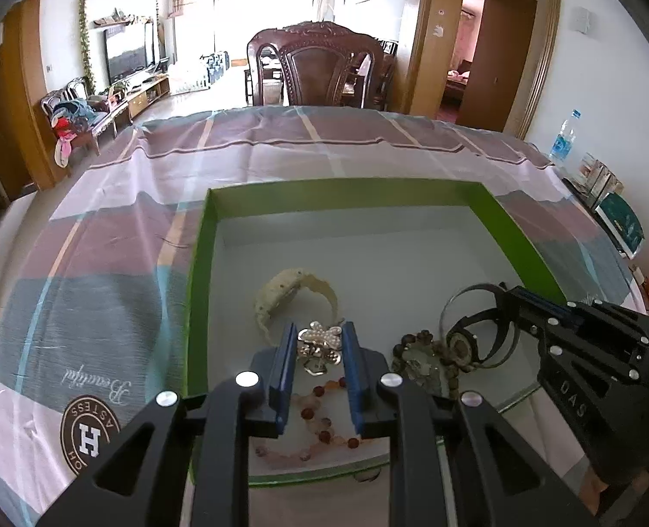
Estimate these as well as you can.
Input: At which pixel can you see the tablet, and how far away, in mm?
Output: not in view
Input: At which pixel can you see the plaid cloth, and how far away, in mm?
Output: (x=102, y=256), 228 mm
